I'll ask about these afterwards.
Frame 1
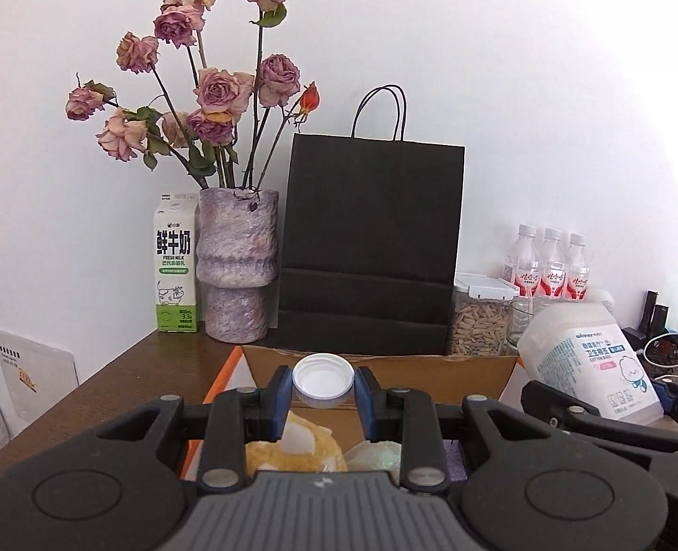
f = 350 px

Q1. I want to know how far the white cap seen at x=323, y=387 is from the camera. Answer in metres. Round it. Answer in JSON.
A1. {"answer_m": 0.14}

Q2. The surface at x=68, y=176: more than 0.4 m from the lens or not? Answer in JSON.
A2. {"answer": true}

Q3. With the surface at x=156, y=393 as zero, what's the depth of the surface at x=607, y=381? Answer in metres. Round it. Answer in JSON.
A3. {"answer_m": -0.24}

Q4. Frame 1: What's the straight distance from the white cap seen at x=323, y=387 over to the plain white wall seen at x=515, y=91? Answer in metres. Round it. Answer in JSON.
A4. {"answer_m": 0.65}

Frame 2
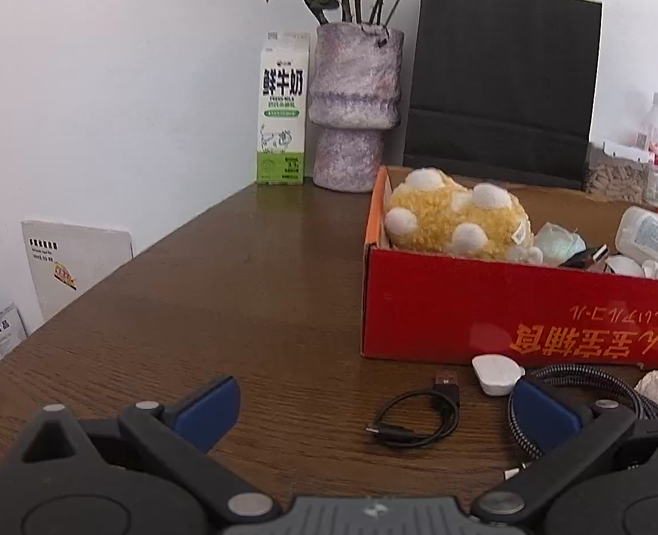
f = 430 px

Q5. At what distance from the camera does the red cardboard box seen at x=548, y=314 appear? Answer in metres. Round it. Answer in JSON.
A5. {"answer_m": 0.22}

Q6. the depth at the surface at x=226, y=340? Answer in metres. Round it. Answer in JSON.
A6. {"answer_m": 0.26}

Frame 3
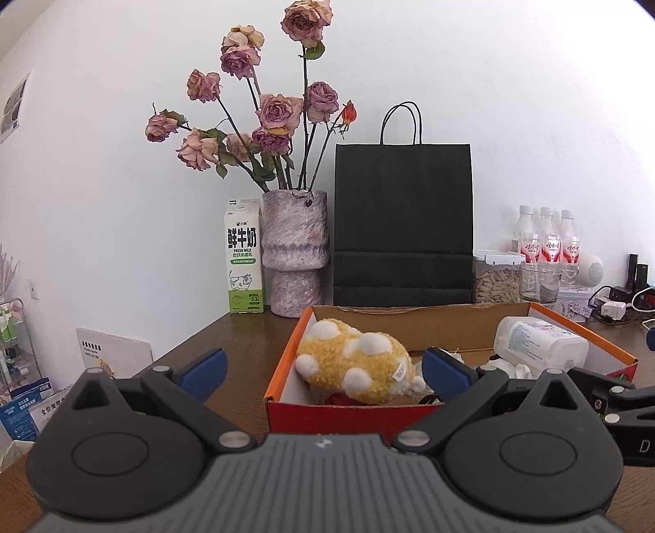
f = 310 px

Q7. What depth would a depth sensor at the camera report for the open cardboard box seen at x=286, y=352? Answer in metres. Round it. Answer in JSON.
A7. {"answer_m": 0.25}

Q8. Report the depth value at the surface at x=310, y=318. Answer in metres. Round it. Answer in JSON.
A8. {"answer_m": 0.37}

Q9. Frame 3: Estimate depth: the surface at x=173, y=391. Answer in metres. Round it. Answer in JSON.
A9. {"answer_m": 0.08}

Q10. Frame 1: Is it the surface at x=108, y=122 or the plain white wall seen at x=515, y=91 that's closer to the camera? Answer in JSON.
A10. {"answer": "surface at x=108, y=122"}

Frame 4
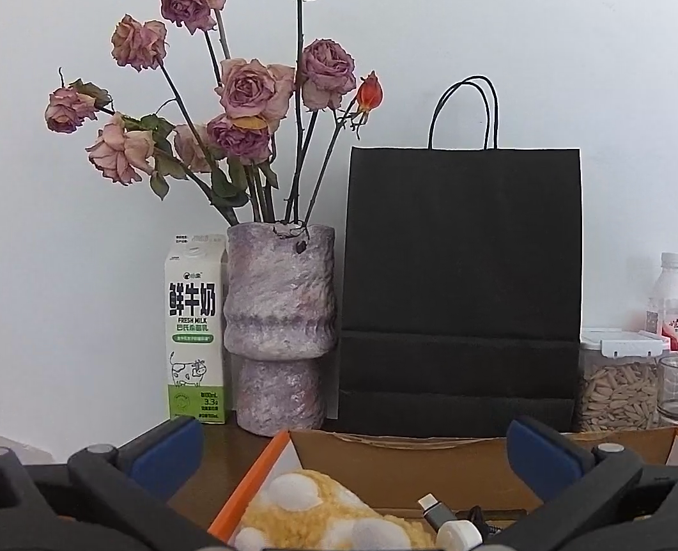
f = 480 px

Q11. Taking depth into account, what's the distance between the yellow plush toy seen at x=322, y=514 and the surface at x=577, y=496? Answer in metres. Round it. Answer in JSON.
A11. {"answer_m": 0.14}

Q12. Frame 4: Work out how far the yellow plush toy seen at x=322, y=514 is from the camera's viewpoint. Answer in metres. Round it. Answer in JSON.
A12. {"answer_m": 0.18}

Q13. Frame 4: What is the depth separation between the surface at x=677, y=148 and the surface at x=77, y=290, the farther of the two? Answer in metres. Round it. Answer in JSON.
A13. {"answer_m": 0.18}

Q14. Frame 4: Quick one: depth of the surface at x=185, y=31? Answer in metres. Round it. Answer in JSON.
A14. {"answer_m": 0.65}

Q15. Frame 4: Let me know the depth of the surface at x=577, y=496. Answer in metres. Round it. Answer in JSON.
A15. {"answer_m": 0.07}

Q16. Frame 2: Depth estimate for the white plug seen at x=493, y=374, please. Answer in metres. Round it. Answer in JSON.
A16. {"answer_m": 0.21}

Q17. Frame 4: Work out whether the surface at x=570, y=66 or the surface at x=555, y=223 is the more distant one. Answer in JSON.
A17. {"answer": "surface at x=570, y=66"}

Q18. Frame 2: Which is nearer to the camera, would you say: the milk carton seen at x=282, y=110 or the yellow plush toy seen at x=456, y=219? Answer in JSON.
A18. {"answer": "yellow plush toy"}

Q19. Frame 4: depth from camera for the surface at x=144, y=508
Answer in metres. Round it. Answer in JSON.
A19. {"answer_m": 0.07}

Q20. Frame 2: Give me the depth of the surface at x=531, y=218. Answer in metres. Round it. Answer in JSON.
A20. {"answer_m": 0.41}

